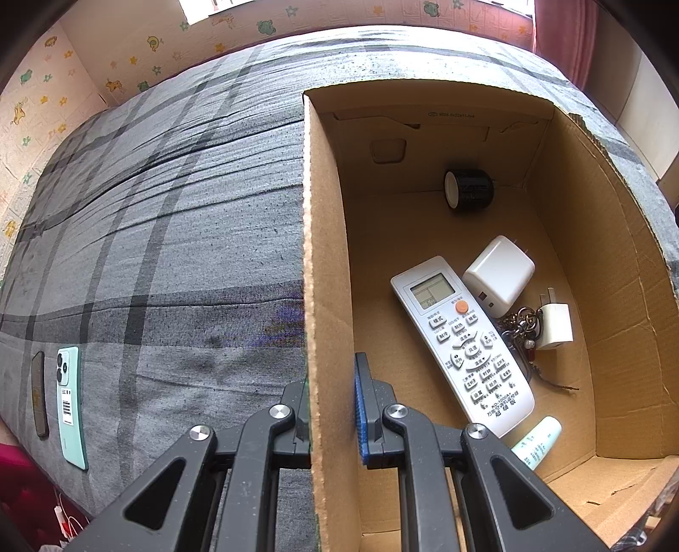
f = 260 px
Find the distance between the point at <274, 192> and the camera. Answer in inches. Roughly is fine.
Estimated at 10 inches.
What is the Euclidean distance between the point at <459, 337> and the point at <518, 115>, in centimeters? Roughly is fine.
Looks like 19 centimeters.
